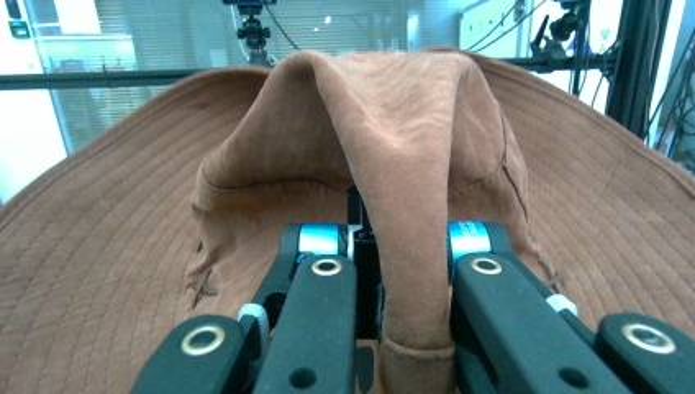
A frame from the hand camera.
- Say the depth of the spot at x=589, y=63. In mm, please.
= 1015
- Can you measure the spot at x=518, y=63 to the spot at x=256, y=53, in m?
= 0.758
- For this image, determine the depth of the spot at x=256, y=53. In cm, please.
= 100.8
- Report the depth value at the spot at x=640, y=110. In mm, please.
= 1049
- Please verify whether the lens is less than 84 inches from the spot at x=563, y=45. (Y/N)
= Y
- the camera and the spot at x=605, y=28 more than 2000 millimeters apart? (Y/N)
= N
